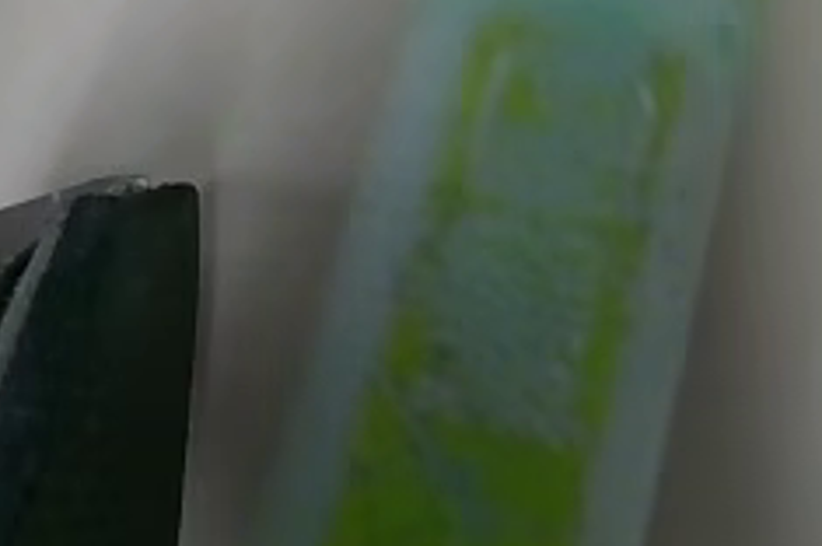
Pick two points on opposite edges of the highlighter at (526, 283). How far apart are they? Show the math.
Physical size ≈ 2.3 cm
Opposite edges: (343, 228), (688, 332)
Size in pixels = √((688 − 343)² + (332 − 228)²) = 360 px
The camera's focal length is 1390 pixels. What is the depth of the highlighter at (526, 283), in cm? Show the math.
Depth = focal length × physical size / size in pixels = 1390 × 2.3 / 360 = 8.9 cm
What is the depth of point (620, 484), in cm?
8.4
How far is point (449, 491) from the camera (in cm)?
8.1
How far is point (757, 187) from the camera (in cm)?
10.5
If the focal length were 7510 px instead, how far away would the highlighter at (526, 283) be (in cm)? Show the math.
Depth = focal length × physical size / size in pixels = 7510 × 2.3 / 360 = 48.0 cm
